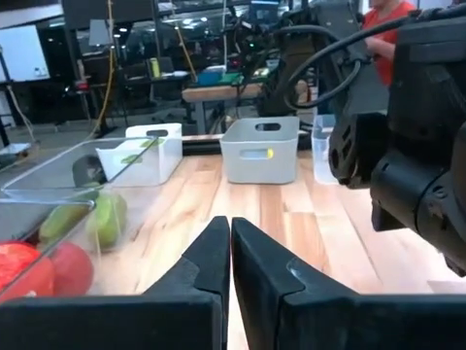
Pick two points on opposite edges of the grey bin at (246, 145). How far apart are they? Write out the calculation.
True size ≈ 12.7 cm
Opposite edges: (221, 150), (296, 150)
Size in the image = 296 - 221 = 75 px
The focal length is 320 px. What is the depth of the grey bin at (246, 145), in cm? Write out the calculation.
Depth = focal length · true size / size in the image = 320 · 12.7 / 75 = 54.2 cm
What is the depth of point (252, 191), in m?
0.55
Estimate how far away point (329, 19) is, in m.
0.34
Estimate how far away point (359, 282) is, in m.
0.33
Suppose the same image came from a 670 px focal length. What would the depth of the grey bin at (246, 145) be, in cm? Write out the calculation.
Depth = focal length · true size / size in the image = 670 · 12.7 / 75 = 113.5 cm
